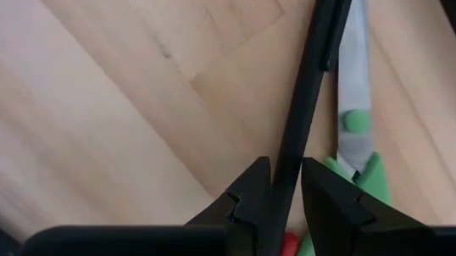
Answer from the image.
The gripper needs to line up with the green-handled scissors seen at (357, 147); what side-to-side move does that take, in cm? Return JSON. Use signs: + is right.
Answer:
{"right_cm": 2.9}
how far do the fingers have to go forward to get to the black pen seen at (311, 77)
[cm] Return JSON.
Answer:
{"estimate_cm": 1.1}
how do i move the hand so it points straight at the black pen seen at (311, 77), left/right and up/down
[cm] Return JSON. Use signs: + is right and down.
Answer:
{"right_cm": 0.9, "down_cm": -3.4}
How much does the wrist need to advance for the fingertips to be even with the green-handled scissors seen at (357, 147), in cm? Return JSON.
Answer:
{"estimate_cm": 0.9}
